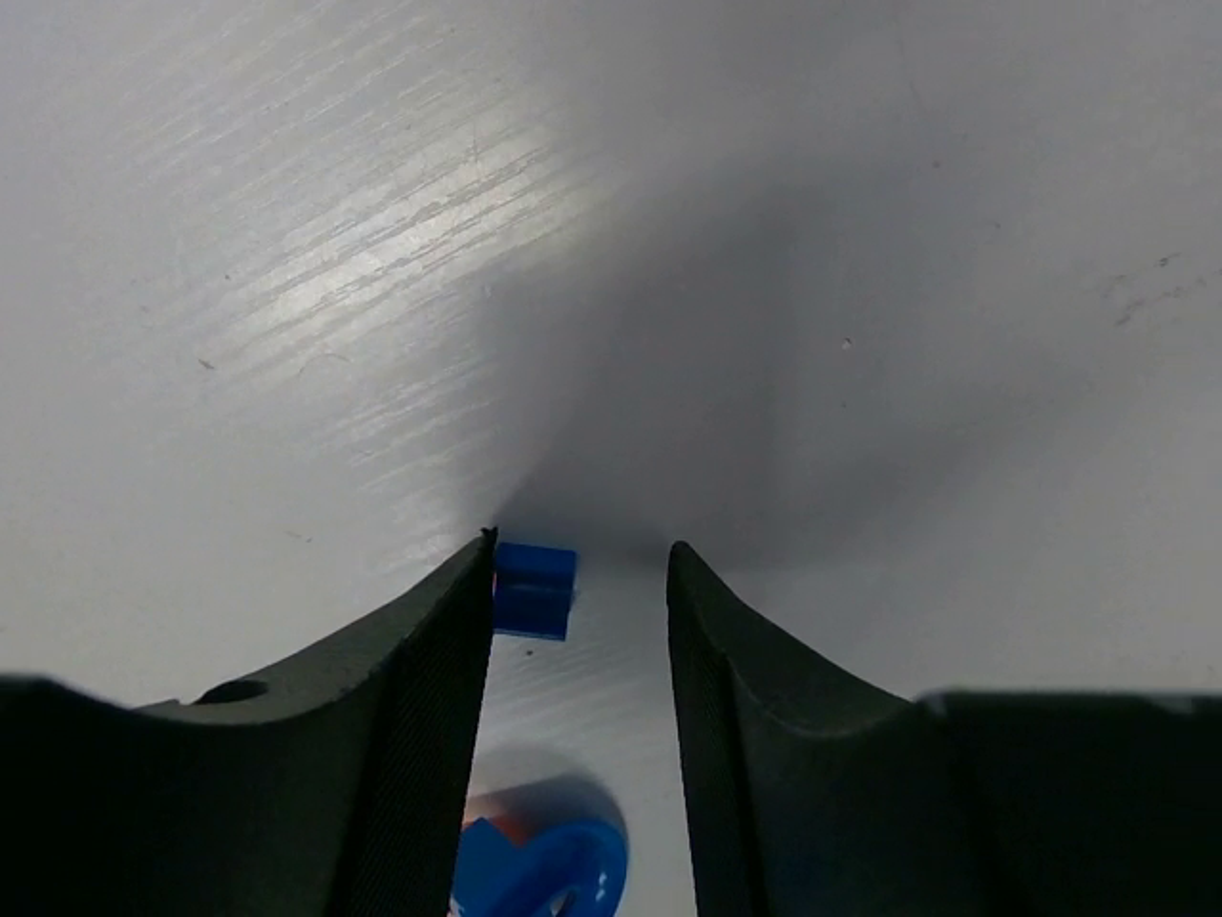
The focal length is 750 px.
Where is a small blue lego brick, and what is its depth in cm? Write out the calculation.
Pixel: (537, 577)
Edges: (529, 635), (538, 547)
Span in pixels = sqrt((538 - 529)**2 + (635 - 547)**2) = 88 px
Real span ~ 1.8 cm
Depth = focal length * real span / span in pixels = 750 * 1.8 / 88 = 15.3 cm
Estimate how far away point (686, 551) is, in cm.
13.5
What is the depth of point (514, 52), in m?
0.116
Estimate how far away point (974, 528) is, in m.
0.147
